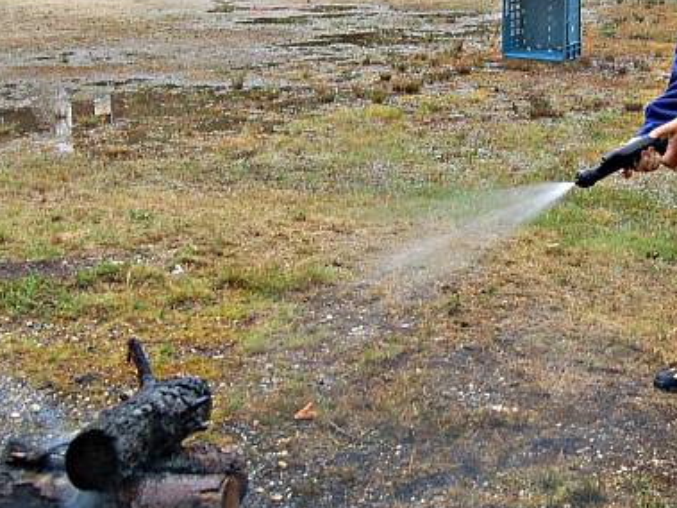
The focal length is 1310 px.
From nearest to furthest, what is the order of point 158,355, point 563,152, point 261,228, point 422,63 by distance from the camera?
point 158,355, point 261,228, point 563,152, point 422,63

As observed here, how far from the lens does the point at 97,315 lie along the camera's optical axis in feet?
16.8

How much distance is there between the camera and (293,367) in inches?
182

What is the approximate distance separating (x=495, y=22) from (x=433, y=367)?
901 centimetres

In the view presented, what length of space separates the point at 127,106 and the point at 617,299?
16.0 feet

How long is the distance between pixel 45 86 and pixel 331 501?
6.90 m

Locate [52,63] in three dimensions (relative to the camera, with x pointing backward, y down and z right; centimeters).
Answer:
(-1098, -159, -237)

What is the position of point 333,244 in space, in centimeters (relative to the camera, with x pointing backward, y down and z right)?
(-597, -5, -2)

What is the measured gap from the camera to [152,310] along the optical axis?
5.16 metres

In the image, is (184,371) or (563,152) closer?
(184,371)

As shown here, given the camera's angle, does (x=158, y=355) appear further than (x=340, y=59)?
No

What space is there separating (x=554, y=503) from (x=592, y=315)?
1.49 metres

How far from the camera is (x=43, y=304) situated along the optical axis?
17.2 feet

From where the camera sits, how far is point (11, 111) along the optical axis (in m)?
9.09

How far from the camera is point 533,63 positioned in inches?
414

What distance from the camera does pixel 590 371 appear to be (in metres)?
4.53

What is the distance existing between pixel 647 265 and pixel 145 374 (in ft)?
8.46

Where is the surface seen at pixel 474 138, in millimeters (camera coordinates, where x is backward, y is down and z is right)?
(-8026, -712, 839)

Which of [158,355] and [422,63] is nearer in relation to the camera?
[158,355]

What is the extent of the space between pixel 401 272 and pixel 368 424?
4.84 ft

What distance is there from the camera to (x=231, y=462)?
3578mm

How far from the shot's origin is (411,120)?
28.0 ft

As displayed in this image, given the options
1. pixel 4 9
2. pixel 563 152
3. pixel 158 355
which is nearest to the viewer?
pixel 158 355
